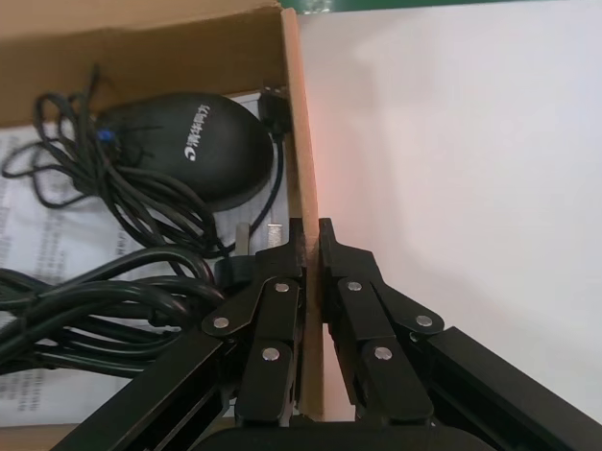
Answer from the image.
the spot at pixel x=229, y=134 z distance from camera:
19.9 centimetres
depth to the spot at pixel x=427, y=285:
19.5 centimetres
the spot at pixel x=37, y=423 depth estimate:
18.7 centimetres
depth reading for the spot at pixel x=166, y=171:
19.0 centimetres
the spot at pixel x=388, y=214 depth:
21.1 centimetres
the spot at pixel x=158, y=228 to the spot at pixel x=229, y=134 straight line:
5.5 centimetres
